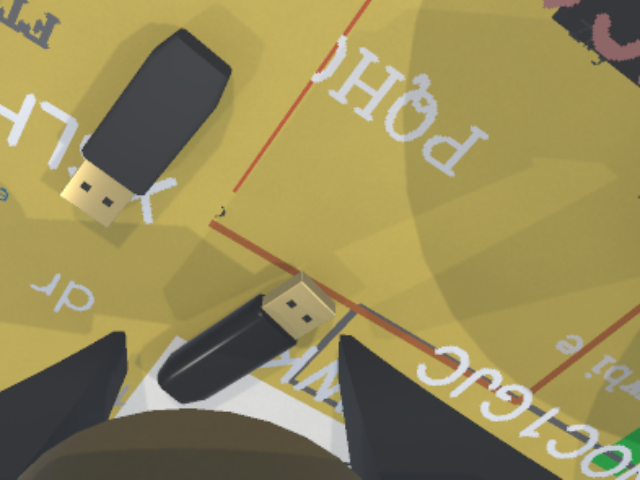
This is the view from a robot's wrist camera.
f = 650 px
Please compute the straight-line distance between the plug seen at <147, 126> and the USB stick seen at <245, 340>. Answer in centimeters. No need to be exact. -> Around 5 centimeters, point to point.
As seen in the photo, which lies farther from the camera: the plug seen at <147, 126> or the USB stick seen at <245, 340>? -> The farther one is the USB stick.
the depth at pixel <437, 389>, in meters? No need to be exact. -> I'd estimate 0.17 meters.
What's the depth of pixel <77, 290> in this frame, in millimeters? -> That's 152 millimeters.
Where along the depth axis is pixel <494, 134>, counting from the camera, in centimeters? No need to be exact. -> I'd say 13 centimeters.
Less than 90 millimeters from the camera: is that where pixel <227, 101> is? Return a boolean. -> false
